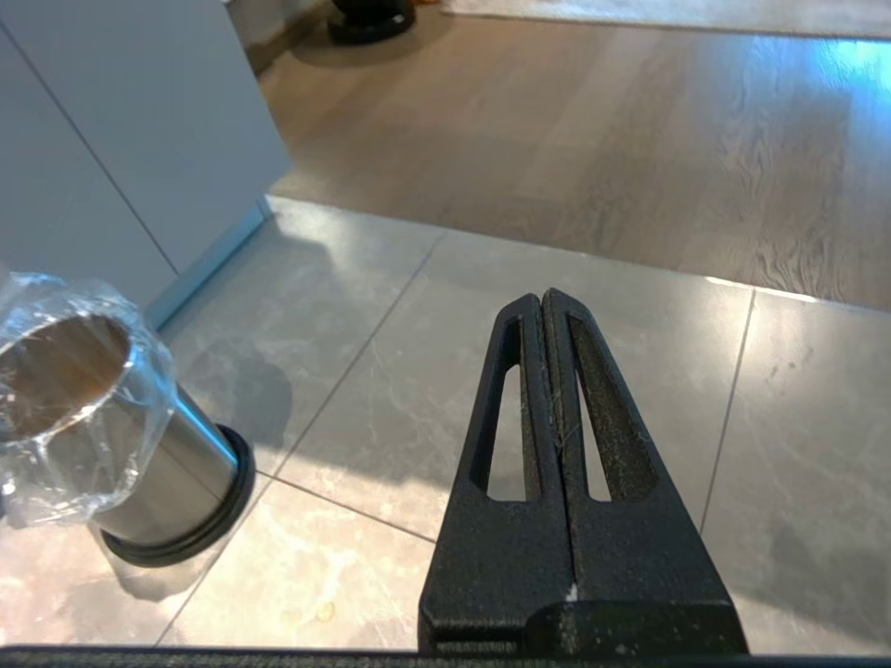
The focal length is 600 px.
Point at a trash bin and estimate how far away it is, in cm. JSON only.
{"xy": [106, 453], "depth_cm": 63.6}
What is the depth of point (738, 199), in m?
1.144
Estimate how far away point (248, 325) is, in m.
1.074
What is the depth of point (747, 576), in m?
0.700
